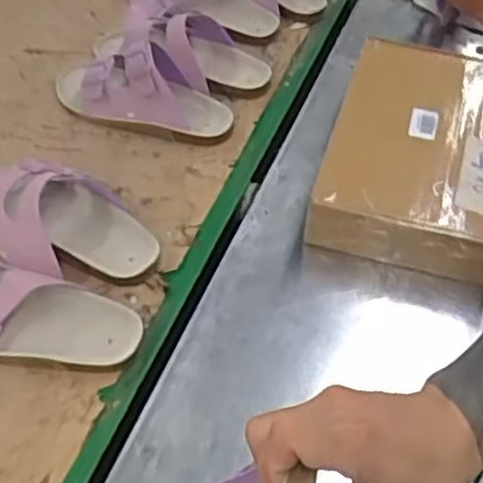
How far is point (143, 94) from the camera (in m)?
0.89
